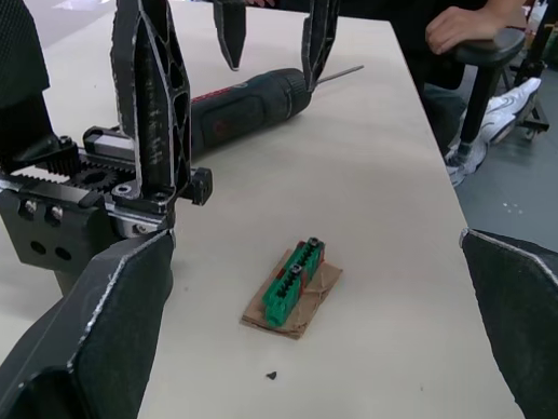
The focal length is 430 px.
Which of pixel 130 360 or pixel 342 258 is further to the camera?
pixel 342 258

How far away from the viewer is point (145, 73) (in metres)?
0.13

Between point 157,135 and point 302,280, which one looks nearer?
point 157,135

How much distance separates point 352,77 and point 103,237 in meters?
0.37

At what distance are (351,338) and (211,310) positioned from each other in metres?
0.06

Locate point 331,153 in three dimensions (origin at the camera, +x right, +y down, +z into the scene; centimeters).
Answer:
(3.9, -4.1, 31.3)

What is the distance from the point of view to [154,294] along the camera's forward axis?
0.09 meters

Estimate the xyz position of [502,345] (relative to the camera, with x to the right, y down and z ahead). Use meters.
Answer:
(0.045, 0.027, 0.083)

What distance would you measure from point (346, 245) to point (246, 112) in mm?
129

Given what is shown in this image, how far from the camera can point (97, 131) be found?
0.590 ft

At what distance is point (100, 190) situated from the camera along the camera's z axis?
0.16m

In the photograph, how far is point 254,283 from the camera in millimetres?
206

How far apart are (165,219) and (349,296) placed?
0.325 feet

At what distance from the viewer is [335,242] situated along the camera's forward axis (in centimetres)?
23.3

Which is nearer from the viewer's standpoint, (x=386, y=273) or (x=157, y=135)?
(x=157, y=135)

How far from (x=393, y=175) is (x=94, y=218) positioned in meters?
0.21

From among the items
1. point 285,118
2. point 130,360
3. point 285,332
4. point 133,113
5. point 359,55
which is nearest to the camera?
point 130,360

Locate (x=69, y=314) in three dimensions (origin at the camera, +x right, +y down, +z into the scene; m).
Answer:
(-0.032, 0.016, 0.064)

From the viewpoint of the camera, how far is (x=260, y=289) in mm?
198

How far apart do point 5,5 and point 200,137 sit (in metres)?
0.15

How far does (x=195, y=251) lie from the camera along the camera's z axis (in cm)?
22.1

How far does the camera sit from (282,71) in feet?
1.10

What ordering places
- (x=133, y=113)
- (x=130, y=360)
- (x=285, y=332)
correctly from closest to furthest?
(x=130, y=360)
(x=133, y=113)
(x=285, y=332)
